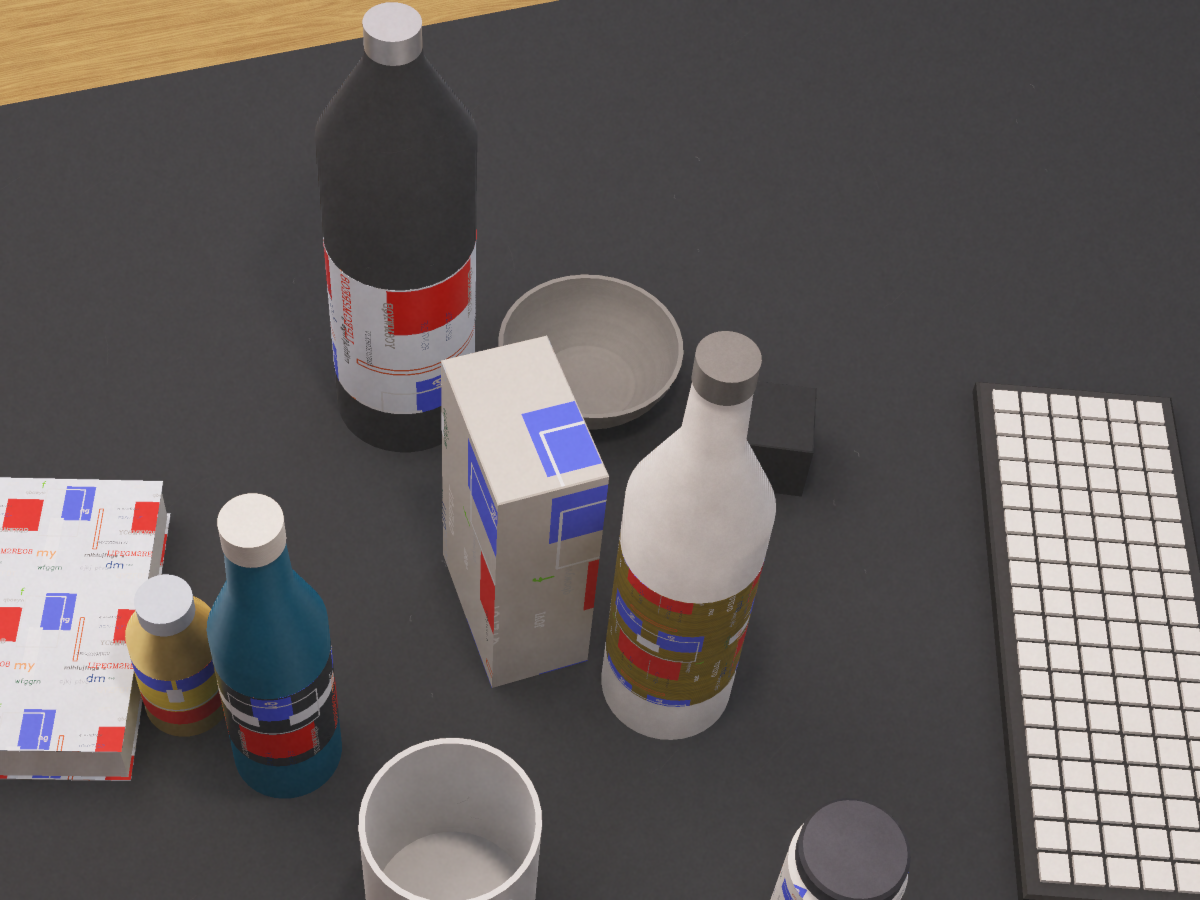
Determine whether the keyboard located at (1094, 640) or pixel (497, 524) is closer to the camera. In the comparison between the keyboard located at (1094, 640) and pixel (497, 524), the closer to the camera is pixel (497, 524).
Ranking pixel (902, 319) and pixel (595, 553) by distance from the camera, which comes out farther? Between pixel (595, 553) and pixel (902, 319), the one that lies farther from the camera is pixel (902, 319).
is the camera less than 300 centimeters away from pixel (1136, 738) yep
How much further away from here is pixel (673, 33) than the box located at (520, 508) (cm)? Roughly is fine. The extra depth of pixel (673, 33) over the box located at (520, 508) is 49 centimeters.
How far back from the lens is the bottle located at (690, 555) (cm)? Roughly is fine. From where the picture was taken, the bottle located at (690, 555) is about 88 centimeters away.
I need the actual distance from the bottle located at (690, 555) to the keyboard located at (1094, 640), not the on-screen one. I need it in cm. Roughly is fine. The keyboard located at (1094, 640) lies at a distance from the bottle located at (690, 555) of about 32 centimeters.
